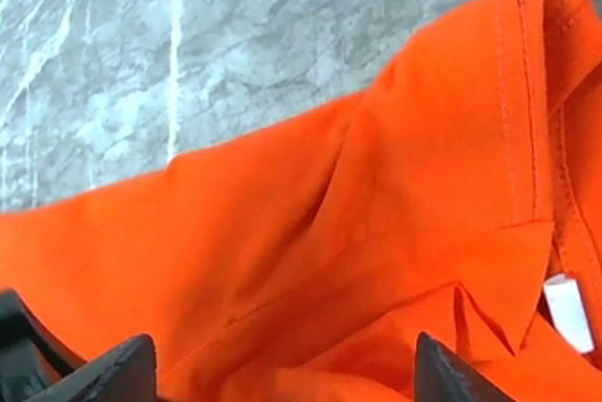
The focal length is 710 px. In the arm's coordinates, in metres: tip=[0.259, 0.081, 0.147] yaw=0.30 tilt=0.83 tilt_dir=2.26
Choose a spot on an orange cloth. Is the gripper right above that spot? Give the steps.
Orange cloth: at (285, 262)
Going straight down, the gripper lands at: (422, 280)
Offset right in the picture ≈ -0.052 m
Offset up in the picture ≈ 0.006 m
Picture right, in the arm's axes = (cos(yaw), sin(yaw)) = (cos(0.30), sin(0.30)) = (0.955, 0.296)
Picture up, in the arm's axes = (-sin(yaw), cos(yaw)) = (-0.296, 0.955)
Move = offset right × picture right + offset up × picture up = -0.052 × (0.955, 0.296) + 0.006 × (-0.296, 0.955) = (-0.051, -0.010) m
New position = tip + move = (0.259, 0.081) + (-0.051, -0.010) = (0.208, 0.071) m
Length of the move = √((-0.051)² + (-0.010)²) = 0.052 m
Lined up (within 0.02 m)? 0.052 ≥ 0.02, so no
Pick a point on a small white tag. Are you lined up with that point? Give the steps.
Small white tag: at (563, 291)
Going straight down, the gripper lands at: (422, 280)
Offset right in the picture ≈ 0.049 m
Offset up in the picture ≈ -0.001 m
Picture right, in the arm's axes = (cos(yaw), sin(yaw)) = (cos(0.30), sin(0.30)) = (0.955, 0.296)
Picture up, in the arm's axes = (-sin(yaw), cos(yaw)) = (-0.296, 0.955)
Move = offset right × picture right + offset up × picture up = 0.049 × (0.955, 0.296) + (-0.001) × (-0.296, 0.955) = (0.047, 0.014) m
New position = tip + move = (0.259, 0.081) + (0.047, 0.014) = (0.306, 0.095) m
Length of the move = √(0.047² + 0.014²) = 0.049 m
Lined up (within 0.02 m)? 0.049 ≥ 0.02, so no
